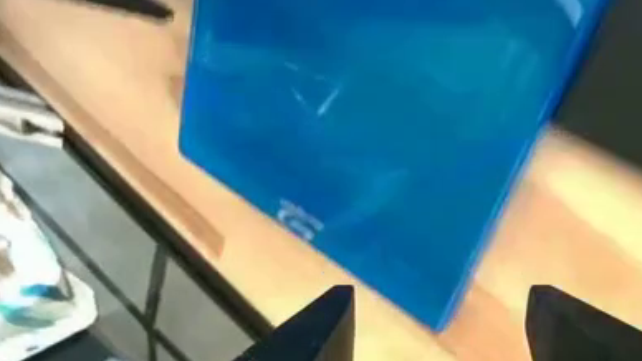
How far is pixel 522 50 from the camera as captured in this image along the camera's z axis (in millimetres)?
138

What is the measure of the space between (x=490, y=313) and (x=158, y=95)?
0.553ft

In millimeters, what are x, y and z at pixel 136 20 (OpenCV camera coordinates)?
(-75, -66, 243)

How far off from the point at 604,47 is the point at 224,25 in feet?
0.443

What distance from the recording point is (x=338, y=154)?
0.190 meters

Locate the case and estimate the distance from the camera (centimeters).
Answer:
[389, 110], 17.1 centimeters

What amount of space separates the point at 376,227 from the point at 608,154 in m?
0.083

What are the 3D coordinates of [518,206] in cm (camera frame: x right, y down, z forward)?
(5.8, 0.7, 15.1)

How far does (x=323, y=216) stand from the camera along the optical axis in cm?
20.3

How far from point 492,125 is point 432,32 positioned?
0.031 metres

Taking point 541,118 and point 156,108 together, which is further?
point 156,108

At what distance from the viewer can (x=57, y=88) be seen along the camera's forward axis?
0.992 feet

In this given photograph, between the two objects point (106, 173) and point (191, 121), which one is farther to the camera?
point (106, 173)

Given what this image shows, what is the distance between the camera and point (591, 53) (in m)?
0.127

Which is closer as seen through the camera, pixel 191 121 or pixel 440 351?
pixel 440 351

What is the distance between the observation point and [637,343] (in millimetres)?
69

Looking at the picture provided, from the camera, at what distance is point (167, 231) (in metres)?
0.279

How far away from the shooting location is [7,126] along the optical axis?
1.047 feet
